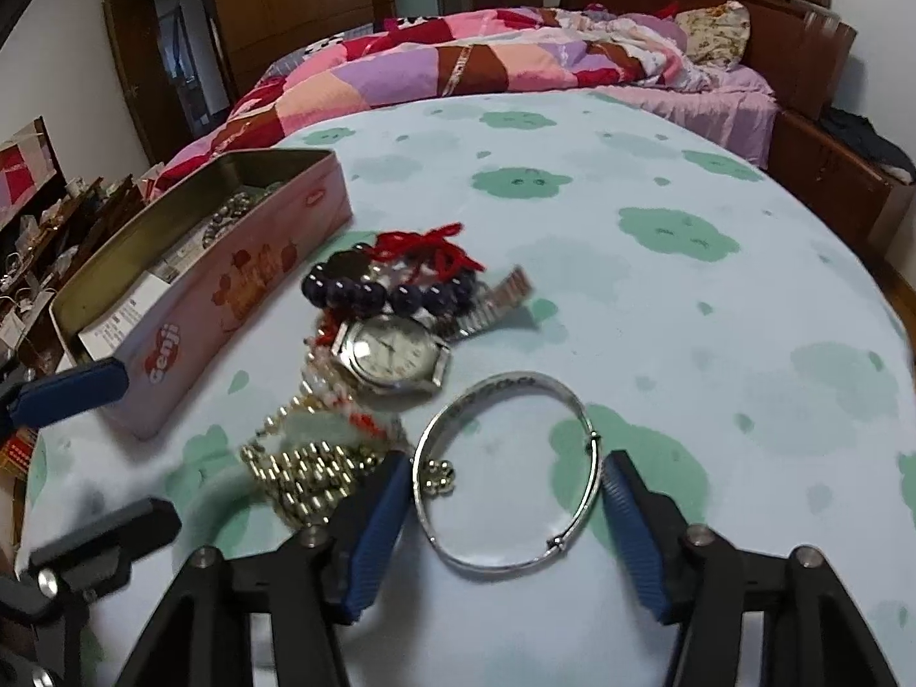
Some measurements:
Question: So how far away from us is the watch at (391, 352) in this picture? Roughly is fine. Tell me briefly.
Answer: Looking through the camera, the watch at (391, 352) is about 14 cm away.

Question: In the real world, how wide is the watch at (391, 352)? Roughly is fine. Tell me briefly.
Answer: Edge to edge, the watch at (391, 352) spans 5 cm.

